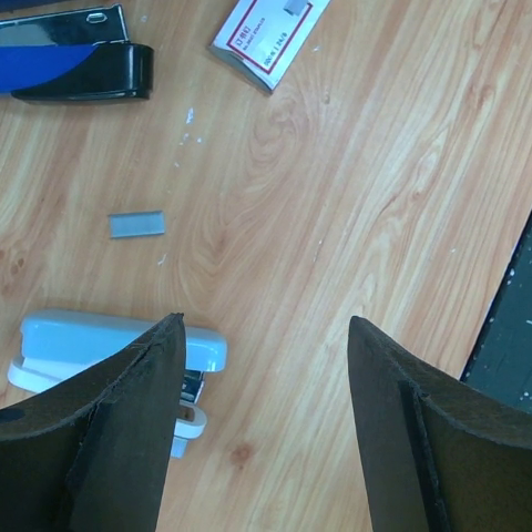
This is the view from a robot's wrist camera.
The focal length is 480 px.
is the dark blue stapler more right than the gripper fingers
no
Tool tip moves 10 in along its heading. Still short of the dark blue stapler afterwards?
no
